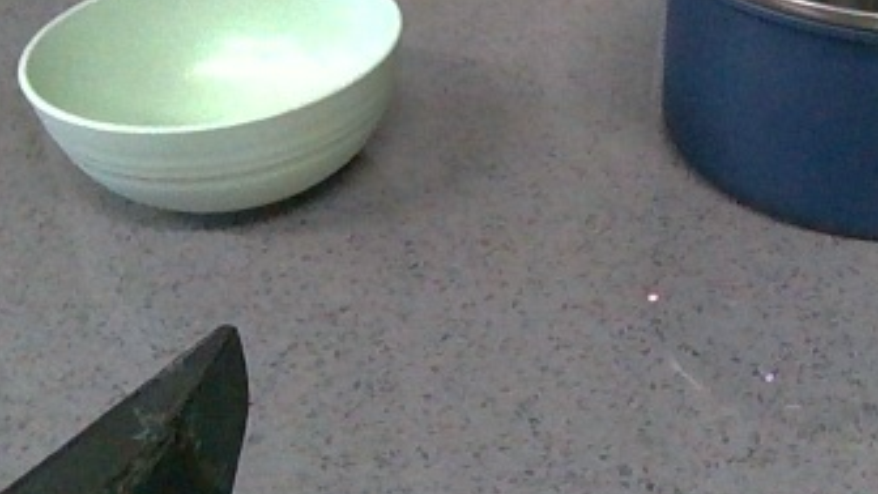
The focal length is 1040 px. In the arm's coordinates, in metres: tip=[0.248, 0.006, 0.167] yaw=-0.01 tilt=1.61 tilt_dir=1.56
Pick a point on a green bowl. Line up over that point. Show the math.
Green bowl: pixel (207, 90)
Spot straight below the gripper: below the image
Offset right in the image ≈ -0.168 m
Offset up in the image ≈ 0.317 m
Image right, in the arm's axes = (cos(yaw), sin(yaw)) = (cos(-0.01), sin(-0.01)) = (1.000, -0.010)
Image up, in the arm's axes = (-sin(yaw), cos(yaw)) = (0.010, 1.000)
Move = offset right × image right + offset up × image up = -0.168 × (1.000, -0.010) + 0.317 × (0.010, 1.000) = (-0.165, 0.319) m
Target = tip + move = (0.248, 0.006) + (-0.165, 0.319) = (0.083, 0.325) m
Distance to move = √((-0.165)² + 0.319²) = 0.359 m
Lined up to begin with (within 0.02 m)? 0.359 ≥ 0.02, so no
